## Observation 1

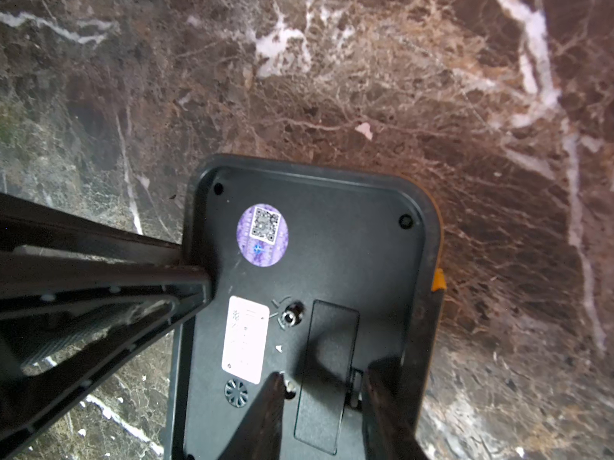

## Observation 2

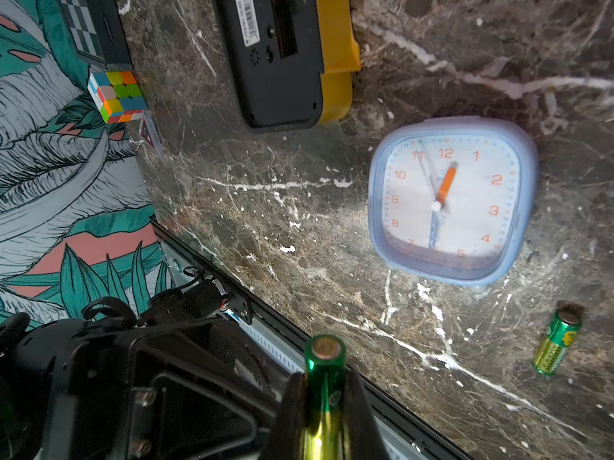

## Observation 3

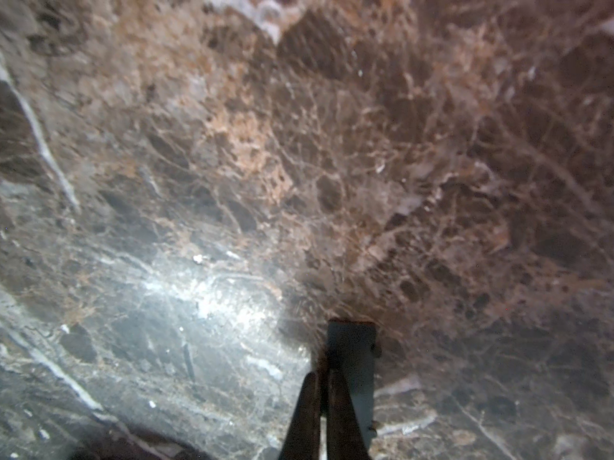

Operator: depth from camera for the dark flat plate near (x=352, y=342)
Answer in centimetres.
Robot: 9.1 cm.
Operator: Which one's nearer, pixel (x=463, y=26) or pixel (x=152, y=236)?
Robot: Pixel (x=463, y=26).
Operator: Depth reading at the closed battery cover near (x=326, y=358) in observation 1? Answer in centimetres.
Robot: 9.6 cm.
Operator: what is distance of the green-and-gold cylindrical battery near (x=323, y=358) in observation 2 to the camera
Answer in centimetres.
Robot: 8.2 cm.
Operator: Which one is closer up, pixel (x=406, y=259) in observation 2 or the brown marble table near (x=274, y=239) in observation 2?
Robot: Pixel (x=406, y=259) in observation 2.
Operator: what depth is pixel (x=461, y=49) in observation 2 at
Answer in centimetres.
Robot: 15.1 cm.
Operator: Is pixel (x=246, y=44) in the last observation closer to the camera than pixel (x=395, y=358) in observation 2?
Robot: Yes.
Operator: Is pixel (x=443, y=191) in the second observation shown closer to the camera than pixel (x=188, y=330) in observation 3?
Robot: No.
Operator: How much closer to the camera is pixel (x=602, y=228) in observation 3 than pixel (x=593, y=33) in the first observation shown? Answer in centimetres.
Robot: 2.2 cm.
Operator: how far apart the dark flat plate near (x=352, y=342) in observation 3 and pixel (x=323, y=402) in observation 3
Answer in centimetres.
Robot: 2.6 cm.
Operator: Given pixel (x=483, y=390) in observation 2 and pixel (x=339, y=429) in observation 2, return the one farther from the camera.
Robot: Pixel (x=483, y=390) in observation 2.
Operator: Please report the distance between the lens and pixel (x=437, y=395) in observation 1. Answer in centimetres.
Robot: 11.6 cm.
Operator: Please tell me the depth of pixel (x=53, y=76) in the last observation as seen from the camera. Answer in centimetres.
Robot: 8.6 cm.
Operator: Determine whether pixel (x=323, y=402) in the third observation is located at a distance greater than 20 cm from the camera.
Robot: No.
